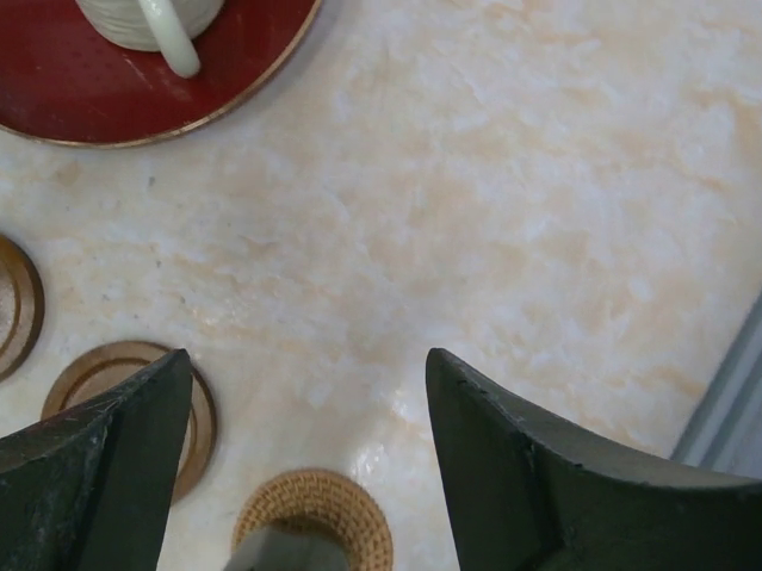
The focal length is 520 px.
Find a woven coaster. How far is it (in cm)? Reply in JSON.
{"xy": [309, 502], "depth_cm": 31.6}
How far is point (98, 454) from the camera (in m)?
0.083
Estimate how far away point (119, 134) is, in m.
0.342
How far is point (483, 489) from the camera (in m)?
0.098
